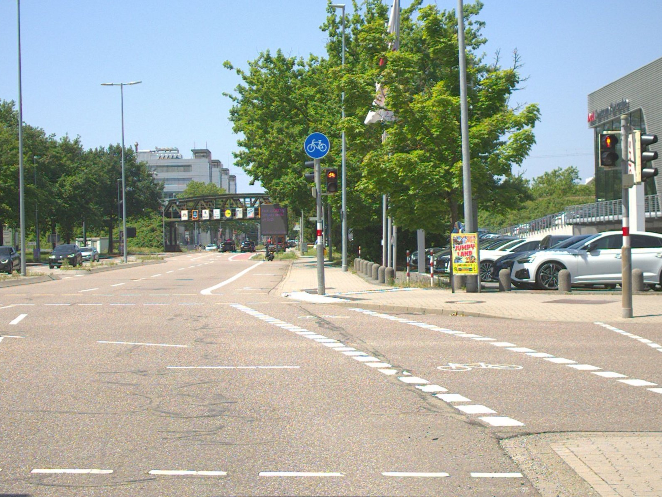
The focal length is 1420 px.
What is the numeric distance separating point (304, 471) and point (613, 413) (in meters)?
3.62

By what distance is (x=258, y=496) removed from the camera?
26.1ft

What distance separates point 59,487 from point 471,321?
605 inches

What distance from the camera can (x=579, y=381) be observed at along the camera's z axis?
13639 mm

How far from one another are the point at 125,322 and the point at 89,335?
3.10 metres

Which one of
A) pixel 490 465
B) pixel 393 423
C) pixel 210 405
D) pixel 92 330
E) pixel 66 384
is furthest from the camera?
pixel 92 330

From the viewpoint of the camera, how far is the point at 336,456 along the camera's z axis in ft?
30.4

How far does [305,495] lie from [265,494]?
224 mm

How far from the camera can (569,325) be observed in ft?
69.8

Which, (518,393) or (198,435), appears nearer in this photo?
(198,435)

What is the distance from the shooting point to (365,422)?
1094 centimetres

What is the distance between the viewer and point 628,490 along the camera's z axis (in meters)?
8.12

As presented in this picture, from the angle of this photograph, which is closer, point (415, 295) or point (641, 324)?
point (641, 324)

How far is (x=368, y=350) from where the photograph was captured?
1707cm

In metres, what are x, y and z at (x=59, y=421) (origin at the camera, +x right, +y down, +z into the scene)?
(-2.12, 1.34, 11.04)

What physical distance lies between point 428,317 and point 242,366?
9197 millimetres

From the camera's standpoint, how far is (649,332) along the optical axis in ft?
64.8

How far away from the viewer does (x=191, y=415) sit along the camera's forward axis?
37.3 ft

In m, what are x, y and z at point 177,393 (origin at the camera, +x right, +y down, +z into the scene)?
(-1.39, 1.30, 12.84)

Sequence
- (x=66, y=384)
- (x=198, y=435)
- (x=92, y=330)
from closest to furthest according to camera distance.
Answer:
(x=198, y=435) < (x=66, y=384) < (x=92, y=330)

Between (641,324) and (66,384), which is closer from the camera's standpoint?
(66,384)

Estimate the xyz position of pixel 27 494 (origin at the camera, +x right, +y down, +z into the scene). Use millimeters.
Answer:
(-1699, 1364, 7911)

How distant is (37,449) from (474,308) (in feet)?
53.7
